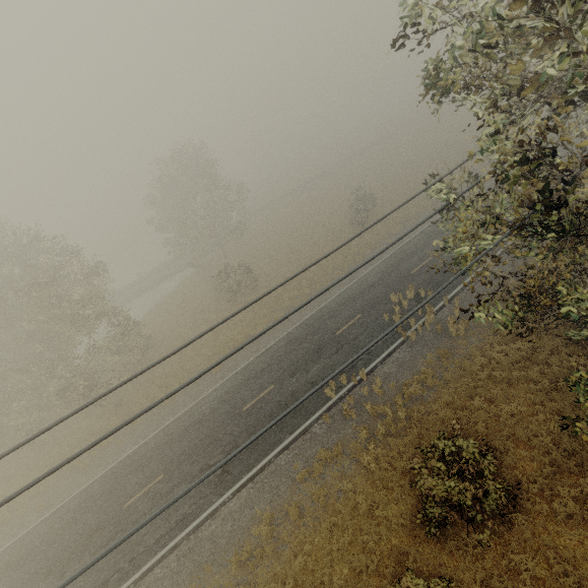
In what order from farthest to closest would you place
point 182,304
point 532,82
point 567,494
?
point 182,304 > point 567,494 > point 532,82

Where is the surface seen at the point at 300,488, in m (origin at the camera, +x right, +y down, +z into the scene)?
(0.26, 8.49, 14.42)

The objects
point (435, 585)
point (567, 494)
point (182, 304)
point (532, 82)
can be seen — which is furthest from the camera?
point (182, 304)

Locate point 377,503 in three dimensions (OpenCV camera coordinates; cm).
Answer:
(321, 805, 1281)

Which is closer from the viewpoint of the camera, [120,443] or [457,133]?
[120,443]

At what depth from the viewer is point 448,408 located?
560 inches

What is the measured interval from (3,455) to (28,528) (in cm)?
1958

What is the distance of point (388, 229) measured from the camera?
3003 centimetres

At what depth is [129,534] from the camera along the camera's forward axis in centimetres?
369

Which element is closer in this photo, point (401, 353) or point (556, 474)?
point (556, 474)

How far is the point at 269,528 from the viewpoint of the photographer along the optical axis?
1329 cm

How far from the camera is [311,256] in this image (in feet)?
105

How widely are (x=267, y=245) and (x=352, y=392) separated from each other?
25508 mm

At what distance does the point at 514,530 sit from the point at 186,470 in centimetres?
1430

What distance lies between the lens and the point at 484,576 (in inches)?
403

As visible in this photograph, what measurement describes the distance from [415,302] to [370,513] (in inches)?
486

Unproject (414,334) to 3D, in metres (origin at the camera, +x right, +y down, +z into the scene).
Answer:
(6.99, 2.31, 19.02)

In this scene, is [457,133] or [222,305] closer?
[222,305]

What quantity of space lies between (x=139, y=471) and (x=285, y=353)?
10.6m

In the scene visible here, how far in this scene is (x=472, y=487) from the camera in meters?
9.71

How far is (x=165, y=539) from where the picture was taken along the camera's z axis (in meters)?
14.7

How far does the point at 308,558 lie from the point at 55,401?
59.3 ft

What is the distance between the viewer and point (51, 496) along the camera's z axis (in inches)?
776
